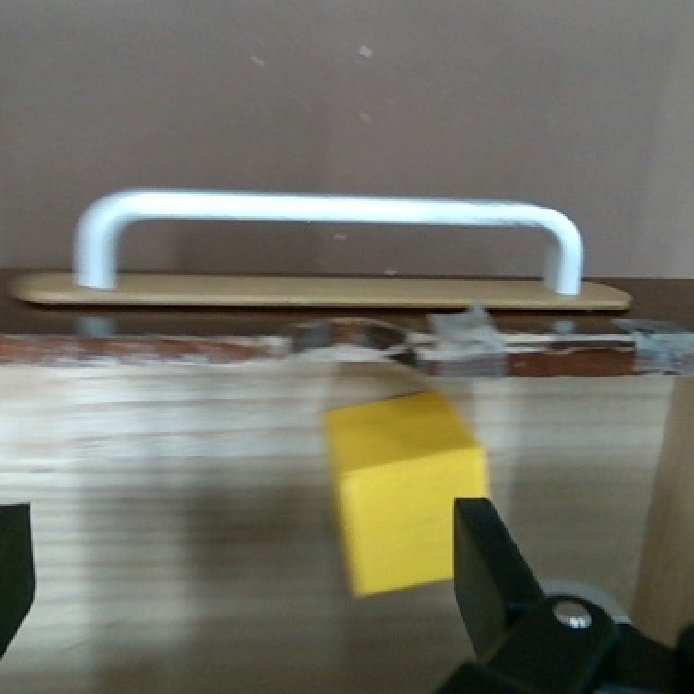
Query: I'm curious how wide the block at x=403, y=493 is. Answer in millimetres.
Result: roughly 51mm
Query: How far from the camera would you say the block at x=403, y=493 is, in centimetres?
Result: Roughly 23.0cm.
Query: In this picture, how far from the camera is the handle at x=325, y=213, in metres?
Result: Depth: 0.230m.
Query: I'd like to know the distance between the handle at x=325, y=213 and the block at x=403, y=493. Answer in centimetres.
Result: I'd say 9.4cm.
